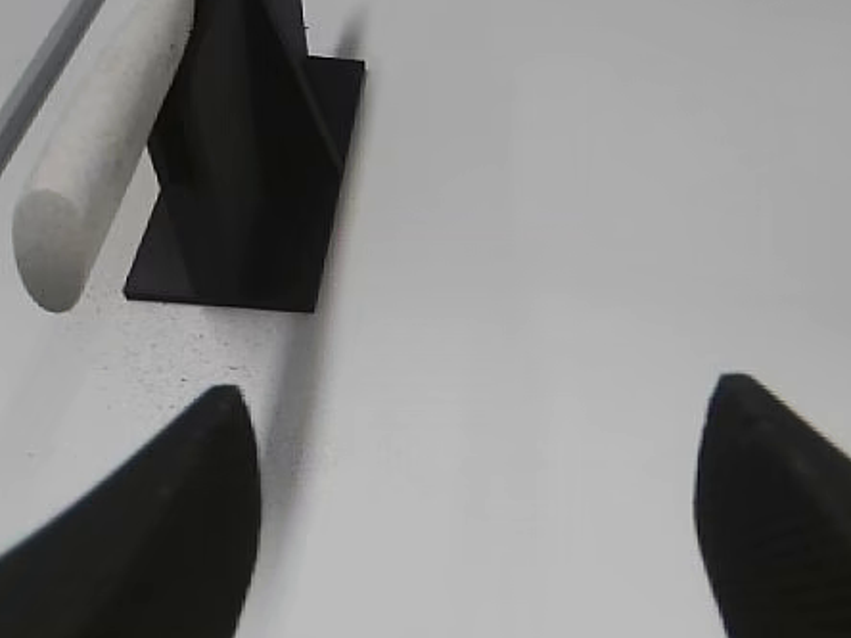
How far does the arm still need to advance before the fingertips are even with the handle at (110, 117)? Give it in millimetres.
147
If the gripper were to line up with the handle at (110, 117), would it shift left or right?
left
